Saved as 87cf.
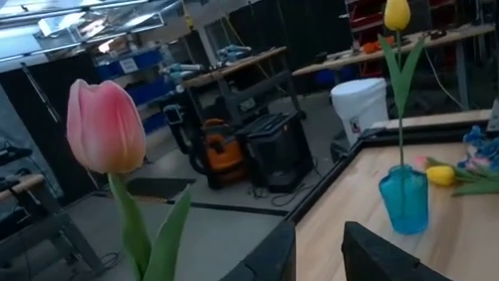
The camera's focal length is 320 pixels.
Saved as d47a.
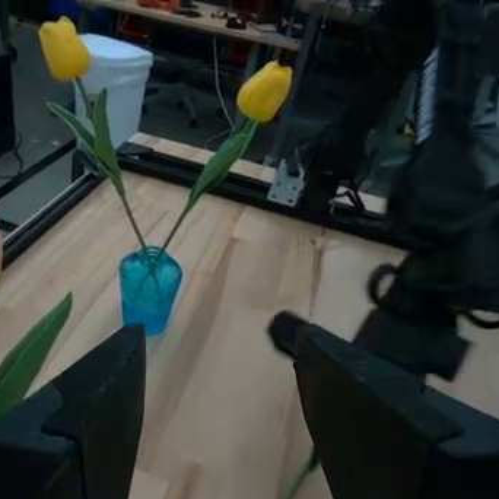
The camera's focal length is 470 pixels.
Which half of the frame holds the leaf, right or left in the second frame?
left

